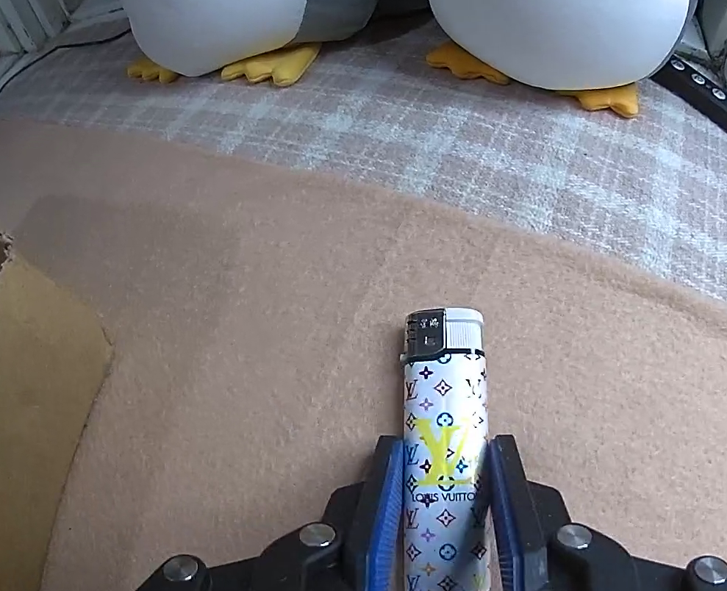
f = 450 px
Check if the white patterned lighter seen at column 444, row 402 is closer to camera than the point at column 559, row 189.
Yes
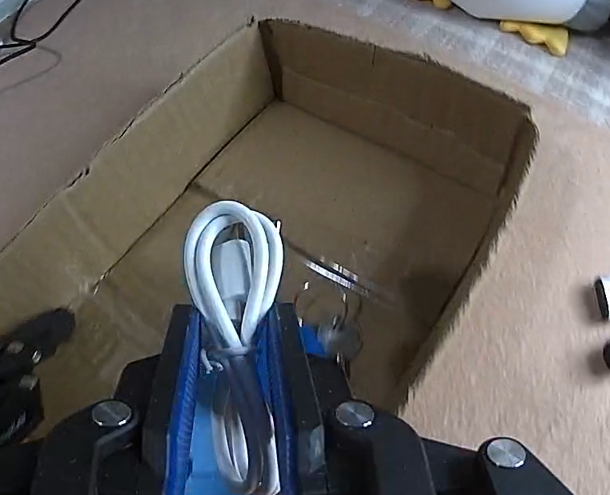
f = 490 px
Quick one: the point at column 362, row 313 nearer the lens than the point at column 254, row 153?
Yes
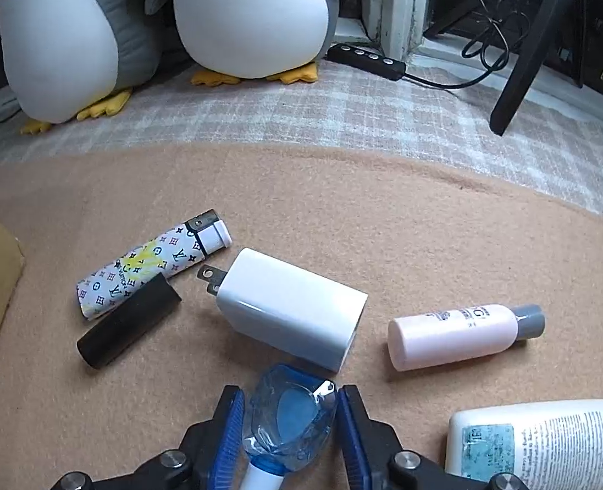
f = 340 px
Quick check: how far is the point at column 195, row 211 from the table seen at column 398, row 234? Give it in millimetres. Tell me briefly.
Best guess: 106 millimeters.
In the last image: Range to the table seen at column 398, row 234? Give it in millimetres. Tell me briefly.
About 162 millimeters from the camera.
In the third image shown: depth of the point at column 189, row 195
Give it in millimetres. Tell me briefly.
It's 184 millimeters away.
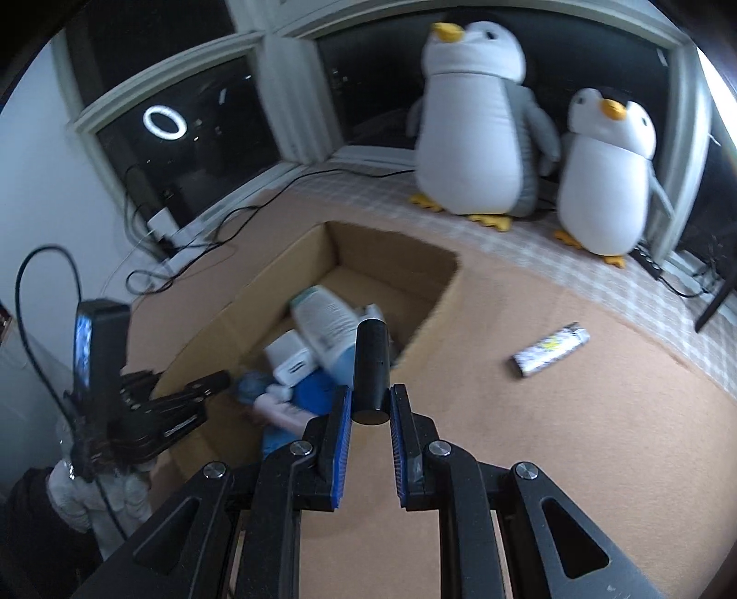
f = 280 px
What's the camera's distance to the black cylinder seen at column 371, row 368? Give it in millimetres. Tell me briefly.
About 127 millimeters from the camera.
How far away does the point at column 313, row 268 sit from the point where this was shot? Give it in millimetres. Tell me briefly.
Looks like 311 millimeters.
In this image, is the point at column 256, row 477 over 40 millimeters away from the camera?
Yes
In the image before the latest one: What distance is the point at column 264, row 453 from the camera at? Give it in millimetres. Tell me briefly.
Roughly 98 millimeters.
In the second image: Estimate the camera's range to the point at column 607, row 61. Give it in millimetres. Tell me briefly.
Maybe 309 millimeters.
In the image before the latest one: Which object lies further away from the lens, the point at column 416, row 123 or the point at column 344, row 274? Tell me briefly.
Probably the point at column 416, row 123.
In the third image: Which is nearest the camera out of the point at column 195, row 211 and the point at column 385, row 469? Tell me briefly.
The nearer one is the point at column 385, row 469.
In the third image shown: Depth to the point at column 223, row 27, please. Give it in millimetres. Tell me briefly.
Depth: 203 millimeters.
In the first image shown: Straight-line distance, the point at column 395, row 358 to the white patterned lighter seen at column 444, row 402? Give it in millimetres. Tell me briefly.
Somewhere around 27 millimeters.
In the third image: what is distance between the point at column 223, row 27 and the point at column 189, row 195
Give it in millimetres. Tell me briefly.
Estimated: 132 millimeters.
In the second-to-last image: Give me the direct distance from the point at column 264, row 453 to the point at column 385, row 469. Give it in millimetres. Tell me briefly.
It comes to 48 millimeters.
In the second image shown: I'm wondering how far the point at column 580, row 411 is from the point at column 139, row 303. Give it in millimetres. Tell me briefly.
roughly 225 millimeters
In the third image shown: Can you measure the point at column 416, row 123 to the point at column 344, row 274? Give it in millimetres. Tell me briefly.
That's roughly 135 millimeters.
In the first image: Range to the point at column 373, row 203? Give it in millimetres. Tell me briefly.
The point at column 373, row 203 sits about 169 millimeters away.
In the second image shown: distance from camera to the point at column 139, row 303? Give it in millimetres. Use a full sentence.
The camera is 242 millimeters from the point at column 139, row 303.
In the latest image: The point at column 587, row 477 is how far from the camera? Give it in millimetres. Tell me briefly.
Its depth is about 145 millimeters.
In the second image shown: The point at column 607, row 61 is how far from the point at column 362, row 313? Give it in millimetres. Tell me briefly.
~279 millimeters
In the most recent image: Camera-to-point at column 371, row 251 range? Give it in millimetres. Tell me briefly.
Maybe 286 millimeters.
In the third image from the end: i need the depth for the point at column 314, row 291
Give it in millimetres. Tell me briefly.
Its depth is about 237 millimeters.
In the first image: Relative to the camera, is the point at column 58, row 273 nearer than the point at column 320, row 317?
No
